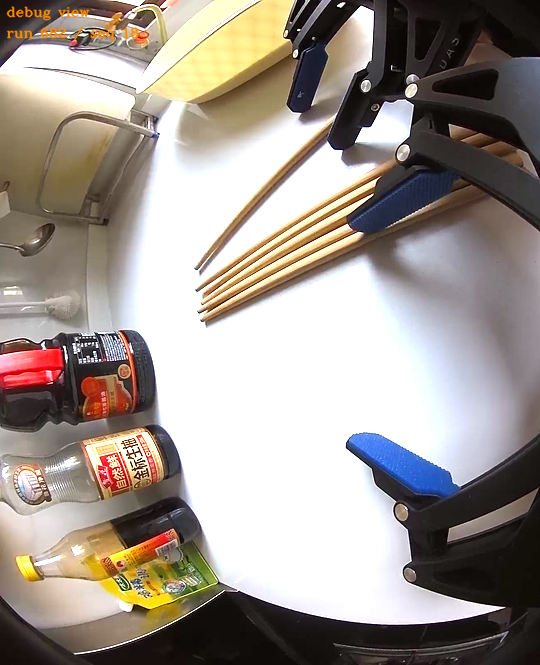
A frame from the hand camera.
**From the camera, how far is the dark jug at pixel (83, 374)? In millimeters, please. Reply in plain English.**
The camera is 190mm from the dark jug at pixel (83, 374).

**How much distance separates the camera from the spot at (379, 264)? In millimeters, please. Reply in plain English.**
Roughly 119mm.

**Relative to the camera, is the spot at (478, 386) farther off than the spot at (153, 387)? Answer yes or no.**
no

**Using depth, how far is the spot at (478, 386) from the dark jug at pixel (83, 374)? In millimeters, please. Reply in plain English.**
Estimated: 299mm.

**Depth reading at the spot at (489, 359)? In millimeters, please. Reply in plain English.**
Close to 87mm.

